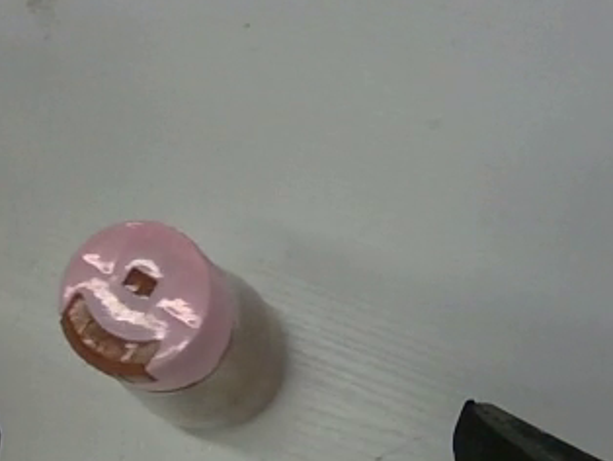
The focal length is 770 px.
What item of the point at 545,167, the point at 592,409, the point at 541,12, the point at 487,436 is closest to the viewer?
the point at 487,436

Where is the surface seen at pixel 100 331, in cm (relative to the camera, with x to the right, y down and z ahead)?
(-5.9, 2.9, 21.4)

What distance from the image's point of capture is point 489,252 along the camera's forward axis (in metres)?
0.317

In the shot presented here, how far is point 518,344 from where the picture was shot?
305mm

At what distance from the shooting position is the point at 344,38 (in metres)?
0.354

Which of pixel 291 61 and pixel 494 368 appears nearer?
pixel 494 368

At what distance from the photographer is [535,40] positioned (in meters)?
0.345

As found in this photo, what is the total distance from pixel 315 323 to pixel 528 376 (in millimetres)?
84

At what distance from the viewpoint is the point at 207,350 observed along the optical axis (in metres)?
0.218

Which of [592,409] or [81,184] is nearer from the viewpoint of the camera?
[592,409]

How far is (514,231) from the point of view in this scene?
31.9 centimetres

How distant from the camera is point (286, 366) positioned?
1.018ft

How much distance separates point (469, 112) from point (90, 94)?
0.170 m

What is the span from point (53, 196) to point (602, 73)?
24.0 cm

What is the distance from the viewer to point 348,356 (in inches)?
12.17

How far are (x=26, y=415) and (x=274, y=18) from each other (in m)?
0.209

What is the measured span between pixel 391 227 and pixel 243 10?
0.125m

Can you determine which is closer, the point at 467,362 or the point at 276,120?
the point at 467,362

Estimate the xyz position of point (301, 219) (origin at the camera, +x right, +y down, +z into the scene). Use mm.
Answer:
(-3, -4, 330)

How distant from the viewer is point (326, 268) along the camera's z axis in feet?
1.055

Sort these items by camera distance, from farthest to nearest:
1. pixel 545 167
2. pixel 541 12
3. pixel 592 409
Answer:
1. pixel 541 12
2. pixel 545 167
3. pixel 592 409

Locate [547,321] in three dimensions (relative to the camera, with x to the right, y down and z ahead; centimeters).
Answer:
(9.2, 3.6, 30.7)

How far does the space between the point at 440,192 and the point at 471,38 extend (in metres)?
0.071
